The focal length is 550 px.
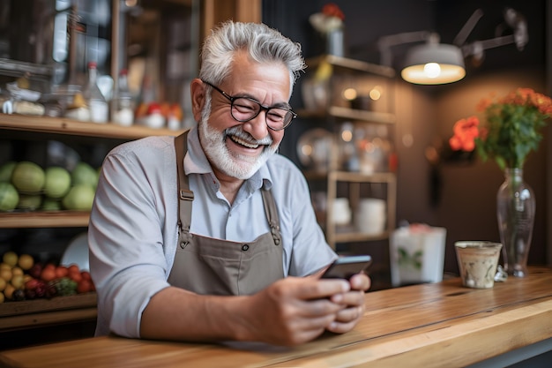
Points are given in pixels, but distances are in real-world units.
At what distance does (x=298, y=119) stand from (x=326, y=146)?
30 cm

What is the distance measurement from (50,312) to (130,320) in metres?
1.35

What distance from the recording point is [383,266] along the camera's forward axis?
4.42 m

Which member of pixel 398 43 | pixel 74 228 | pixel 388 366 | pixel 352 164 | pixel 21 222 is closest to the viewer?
pixel 388 366

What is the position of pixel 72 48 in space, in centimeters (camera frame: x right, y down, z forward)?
(-97, -64, 260)

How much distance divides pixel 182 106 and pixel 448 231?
2890 mm

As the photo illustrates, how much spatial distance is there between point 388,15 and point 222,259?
3773 mm

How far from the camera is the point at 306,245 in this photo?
1.74m

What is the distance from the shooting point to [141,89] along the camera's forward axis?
2.95 m

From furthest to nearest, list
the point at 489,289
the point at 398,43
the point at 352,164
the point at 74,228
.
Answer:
the point at 398,43
the point at 352,164
the point at 74,228
the point at 489,289

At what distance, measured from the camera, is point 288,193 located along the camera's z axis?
5.75 feet

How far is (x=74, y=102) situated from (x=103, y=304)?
1.52 metres

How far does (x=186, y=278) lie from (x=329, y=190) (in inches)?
92.8

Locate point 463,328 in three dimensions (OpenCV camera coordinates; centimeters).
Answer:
(39, 30, 114)

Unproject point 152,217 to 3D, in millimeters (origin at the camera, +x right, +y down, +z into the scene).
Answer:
(-307, 83, 1354)

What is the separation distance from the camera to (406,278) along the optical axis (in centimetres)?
306

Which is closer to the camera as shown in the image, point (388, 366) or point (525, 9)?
point (388, 366)

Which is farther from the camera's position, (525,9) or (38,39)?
(525,9)

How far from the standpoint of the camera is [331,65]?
3.84 metres

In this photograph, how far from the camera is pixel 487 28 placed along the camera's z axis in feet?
15.3

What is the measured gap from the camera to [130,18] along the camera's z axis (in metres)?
2.98

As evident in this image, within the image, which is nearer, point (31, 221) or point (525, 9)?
point (31, 221)

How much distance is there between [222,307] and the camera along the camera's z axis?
100 cm
